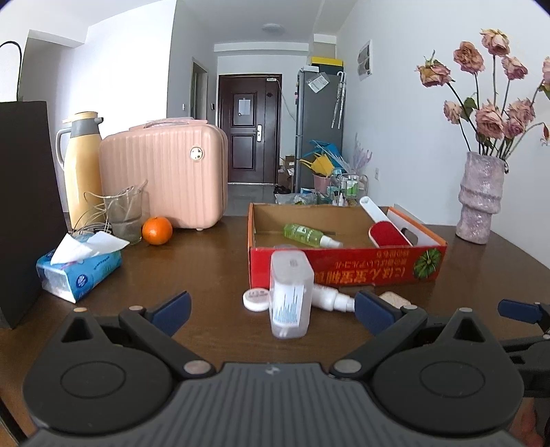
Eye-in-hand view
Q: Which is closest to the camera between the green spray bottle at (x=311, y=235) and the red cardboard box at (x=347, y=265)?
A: Of the green spray bottle at (x=311, y=235) and the red cardboard box at (x=347, y=265), the one in front from the camera's view is the red cardboard box.
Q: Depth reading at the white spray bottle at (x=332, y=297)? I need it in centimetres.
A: From where the picture was taken, the white spray bottle at (x=332, y=297) is about 31.7 centimeters away.
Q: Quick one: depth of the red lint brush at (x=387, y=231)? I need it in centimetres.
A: The red lint brush at (x=387, y=231) has a depth from the camera of 44.7 centimeters.
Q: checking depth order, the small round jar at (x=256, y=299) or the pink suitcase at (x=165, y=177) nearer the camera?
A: The nearer to the camera, of the small round jar at (x=256, y=299) and the pink suitcase at (x=165, y=177), is the small round jar.
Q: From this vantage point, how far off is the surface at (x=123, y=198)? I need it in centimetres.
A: The surface at (x=123, y=198) has a depth from the camera of 48.3 centimeters.
